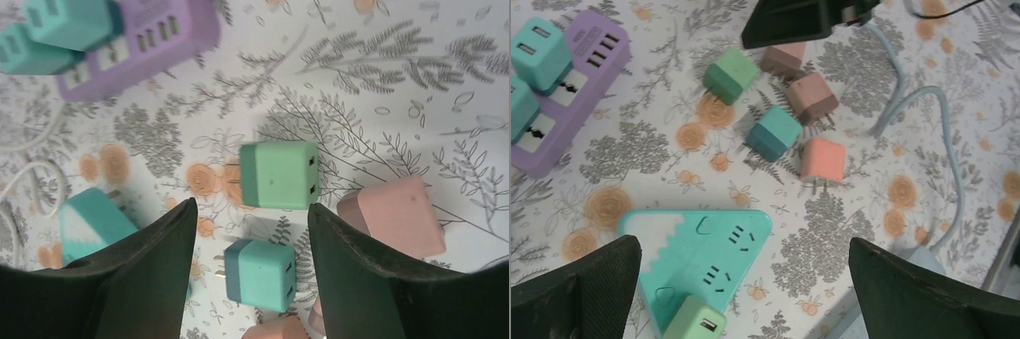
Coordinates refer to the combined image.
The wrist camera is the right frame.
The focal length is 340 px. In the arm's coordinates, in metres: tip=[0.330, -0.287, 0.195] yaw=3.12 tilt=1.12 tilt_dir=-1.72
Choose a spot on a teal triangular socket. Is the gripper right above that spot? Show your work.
Teal triangular socket: pixel (700, 252)
Spot straight below the gripper: (702, 260)
Error right in the picture ≈ -0.001 m
Error up in the picture ≈ 0.008 m
Picture right, in the arm's axes = (cos(yaw), sin(yaw)) = (cos(3.12), sin(3.12)) = (-1.000, 0.022)
Picture up, in the arm's axes = (-sin(yaw), cos(yaw)) = (-0.022, -1.000)
Move = error right × picture right + error up × picture up = -0.001 × (-1.000, 0.022) + 0.008 × (-0.022, -1.000) = (0.001, -0.008) m
Target = tip + move = (0.330, -0.287) + (0.001, -0.008) = (0.331, -0.295) m
Distance to move = √(0.001² + (-0.008)²) = 0.008 m
Lined up (within 0.02 m)? 0.008 < 0.02, so yes
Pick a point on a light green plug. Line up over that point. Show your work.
Light green plug: pixel (693, 331)
Spot straight below the gripper: (702, 260)
Error right in the picture ≈ -0.009 m
Error up in the picture ≈ -0.050 m
Picture right, in the arm's axes = (cos(yaw), sin(yaw)) = (cos(3.12), sin(3.12)) = (-1.000, 0.022)
Picture up, in the arm's axes = (-sin(yaw), cos(yaw)) = (-0.022, -1.000)
Move = error right × picture right + error up × picture up = -0.009 × (-1.000, 0.022) + (-0.050) × (-0.022, -1.000) = (0.010, 0.050) m
Target = tip + move = (0.330, -0.287) + (0.010, 0.050) = (0.340, -0.237) m
Distance to move = √(0.010² + 0.050²) = 0.051 m
Lined up to begin with (within 0.02 m)? 0.051 ≥ 0.02, so no
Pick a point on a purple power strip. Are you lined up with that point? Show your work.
Purple power strip: pixel (562, 121)
Spot straight below the gripper: (702, 260)
Error right in the picture ≈ -0.124 m
Error up in the picture ≈ 0.115 m
Picture right, in the arm's axes = (cos(yaw), sin(yaw)) = (cos(3.12), sin(3.12)) = (-1.000, 0.022)
Picture up, in the arm's axes = (-sin(yaw), cos(yaw)) = (-0.022, -1.000)
Move = error right × picture right + error up × picture up = -0.124 × (-1.000, 0.022) + 0.115 × (-0.022, -1.000) = (0.121, -0.118) m
Target = tip + move = (0.330, -0.287) + (0.121, -0.118) = (0.451, -0.405) m
Distance to move = √(0.121² + (-0.118)²) = 0.169 m
Lined up (within 0.02 m)? 0.169 ≥ 0.02, so no
